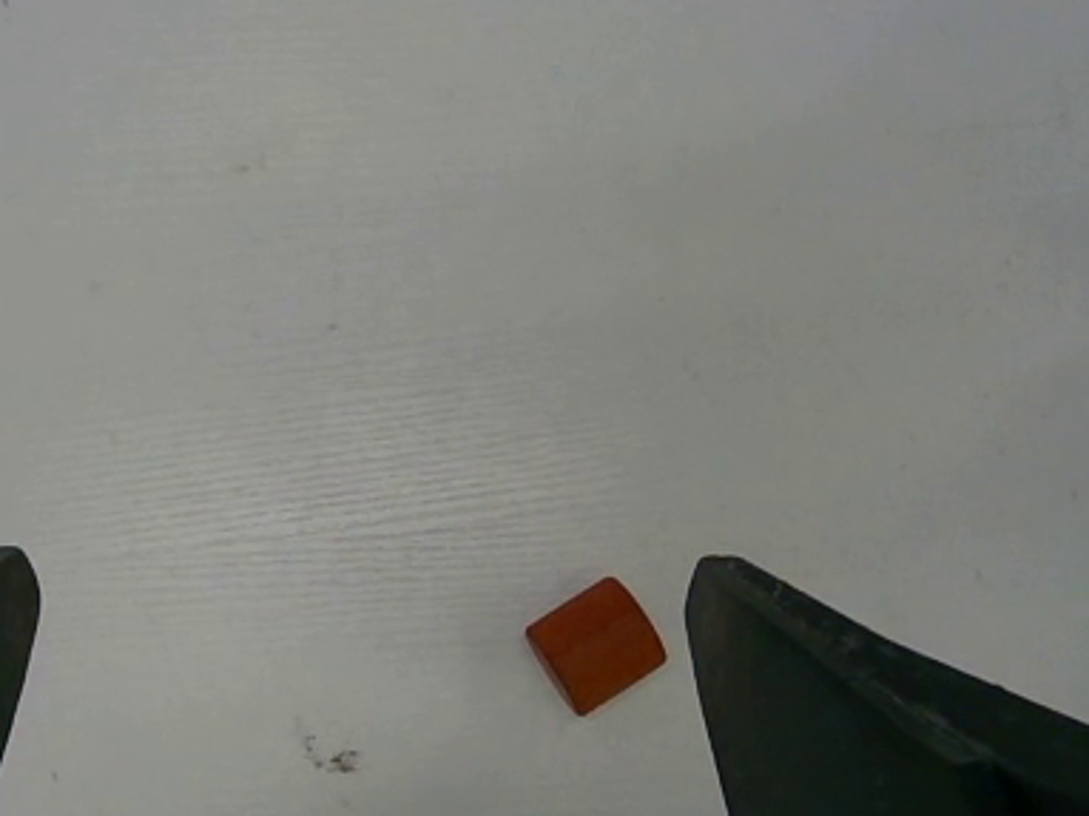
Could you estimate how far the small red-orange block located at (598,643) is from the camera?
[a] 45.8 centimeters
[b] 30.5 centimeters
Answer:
b
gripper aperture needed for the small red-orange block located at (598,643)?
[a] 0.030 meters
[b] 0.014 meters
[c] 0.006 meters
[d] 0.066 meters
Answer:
a
